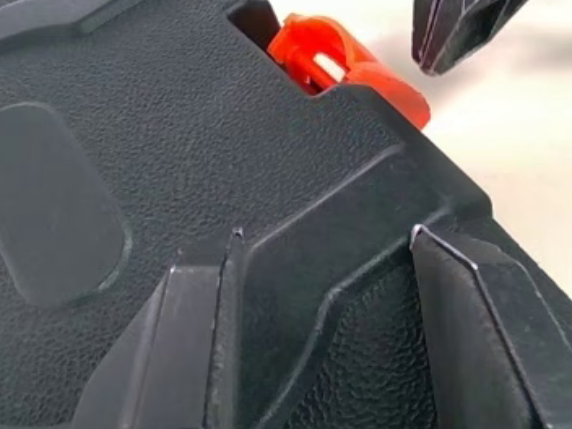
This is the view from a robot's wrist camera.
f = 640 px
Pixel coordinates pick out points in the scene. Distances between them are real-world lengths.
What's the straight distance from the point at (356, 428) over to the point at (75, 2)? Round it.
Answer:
13 cm
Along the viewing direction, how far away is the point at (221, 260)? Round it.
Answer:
9 cm
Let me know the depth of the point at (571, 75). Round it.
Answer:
19 cm
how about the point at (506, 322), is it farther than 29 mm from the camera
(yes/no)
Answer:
yes
